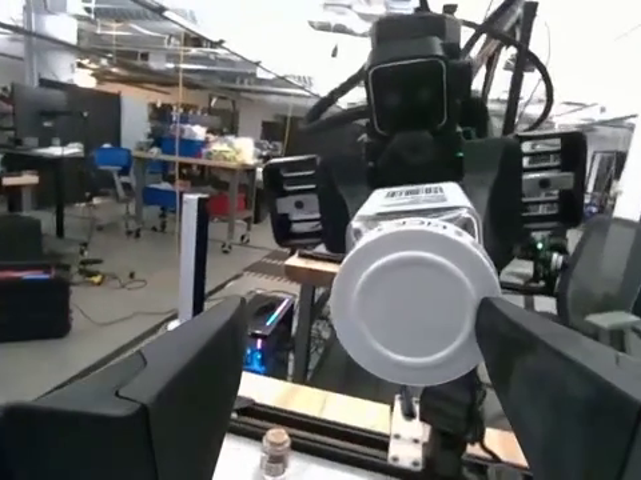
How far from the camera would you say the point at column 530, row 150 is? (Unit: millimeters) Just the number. 228
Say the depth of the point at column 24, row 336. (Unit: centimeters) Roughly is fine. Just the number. 257
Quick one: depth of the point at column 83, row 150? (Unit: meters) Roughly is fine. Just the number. 3.92
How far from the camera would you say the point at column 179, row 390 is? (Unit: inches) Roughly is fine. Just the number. 3
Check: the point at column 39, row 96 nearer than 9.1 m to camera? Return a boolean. true
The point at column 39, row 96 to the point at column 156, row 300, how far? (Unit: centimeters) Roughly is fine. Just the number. 205
